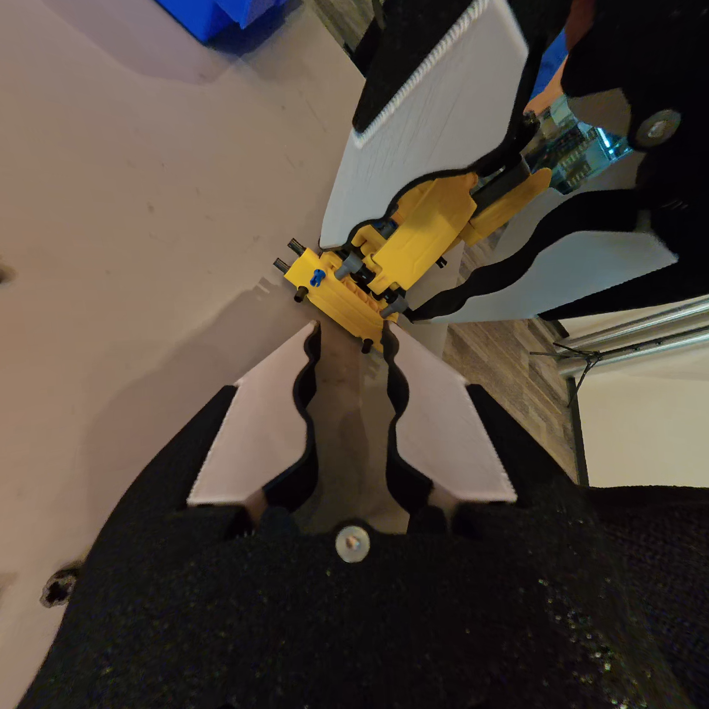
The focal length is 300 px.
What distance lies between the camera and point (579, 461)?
85.07 inches

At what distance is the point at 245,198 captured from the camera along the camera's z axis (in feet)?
0.558

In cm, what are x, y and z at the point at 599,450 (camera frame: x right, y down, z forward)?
(169.3, 66.6, 205.8)

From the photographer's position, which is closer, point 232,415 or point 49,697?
point 49,697

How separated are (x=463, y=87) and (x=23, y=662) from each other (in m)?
0.178

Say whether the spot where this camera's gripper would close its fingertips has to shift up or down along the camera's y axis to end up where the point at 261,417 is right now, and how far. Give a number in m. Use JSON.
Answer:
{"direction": "down", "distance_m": 0.032}

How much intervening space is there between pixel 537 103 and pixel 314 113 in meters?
1.776

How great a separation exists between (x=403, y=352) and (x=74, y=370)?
0.377 ft

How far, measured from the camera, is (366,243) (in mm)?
160

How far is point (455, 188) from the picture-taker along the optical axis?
124 mm

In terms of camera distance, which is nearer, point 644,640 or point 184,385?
point 644,640

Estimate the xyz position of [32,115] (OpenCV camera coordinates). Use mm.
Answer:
(-127, -94, 118)

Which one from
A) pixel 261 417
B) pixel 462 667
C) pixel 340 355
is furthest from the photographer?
pixel 340 355

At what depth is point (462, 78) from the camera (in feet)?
0.209

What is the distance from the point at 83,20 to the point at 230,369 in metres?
0.183

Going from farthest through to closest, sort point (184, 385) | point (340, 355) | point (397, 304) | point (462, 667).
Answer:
point (340, 355) → point (397, 304) → point (184, 385) → point (462, 667)

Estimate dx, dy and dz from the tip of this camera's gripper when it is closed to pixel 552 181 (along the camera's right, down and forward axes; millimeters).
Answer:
(2402, -2075, 3447)

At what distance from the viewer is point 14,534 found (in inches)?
3.30

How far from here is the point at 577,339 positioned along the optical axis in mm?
2578

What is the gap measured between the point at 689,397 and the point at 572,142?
2.969m

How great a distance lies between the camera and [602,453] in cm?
202.8

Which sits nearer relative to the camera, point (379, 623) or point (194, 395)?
point (379, 623)

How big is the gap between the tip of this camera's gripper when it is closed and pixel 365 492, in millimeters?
88

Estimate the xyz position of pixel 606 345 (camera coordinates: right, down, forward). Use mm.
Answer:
(2042, -73, 2407)

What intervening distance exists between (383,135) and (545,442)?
7.720ft

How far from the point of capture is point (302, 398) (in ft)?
0.329

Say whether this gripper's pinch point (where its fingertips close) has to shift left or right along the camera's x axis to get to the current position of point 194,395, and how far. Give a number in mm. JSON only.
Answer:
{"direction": "left", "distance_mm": 66}
